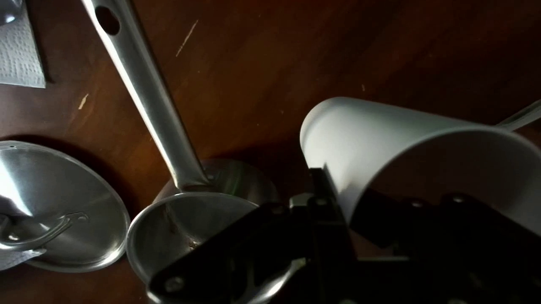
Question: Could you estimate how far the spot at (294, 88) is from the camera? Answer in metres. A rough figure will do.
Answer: Approximately 0.29 metres

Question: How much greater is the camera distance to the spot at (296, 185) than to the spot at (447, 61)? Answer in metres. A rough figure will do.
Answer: Approximately 0.07 metres

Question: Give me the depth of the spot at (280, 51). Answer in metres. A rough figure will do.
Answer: Approximately 0.27 metres

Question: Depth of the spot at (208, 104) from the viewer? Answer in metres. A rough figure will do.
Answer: Approximately 0.29 metres

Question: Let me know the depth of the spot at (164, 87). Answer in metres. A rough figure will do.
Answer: Approximately 0.20 metres

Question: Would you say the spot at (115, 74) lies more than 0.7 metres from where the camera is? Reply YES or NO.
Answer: NO

